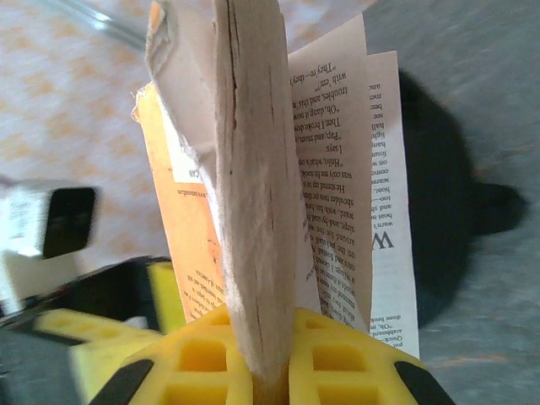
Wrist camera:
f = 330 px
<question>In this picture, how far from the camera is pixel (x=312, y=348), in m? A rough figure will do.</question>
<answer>0.07 metres</answer>
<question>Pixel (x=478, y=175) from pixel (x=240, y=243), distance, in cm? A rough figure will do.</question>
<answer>34 centimetres</answer>
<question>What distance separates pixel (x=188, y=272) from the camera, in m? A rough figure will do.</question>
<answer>0.13 metres</answer>
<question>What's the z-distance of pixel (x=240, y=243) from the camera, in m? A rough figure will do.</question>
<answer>0.06 metres</answer>
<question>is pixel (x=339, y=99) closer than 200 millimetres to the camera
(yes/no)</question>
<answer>yes</answer>
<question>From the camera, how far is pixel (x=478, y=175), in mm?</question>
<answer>322 millimetres</answer>
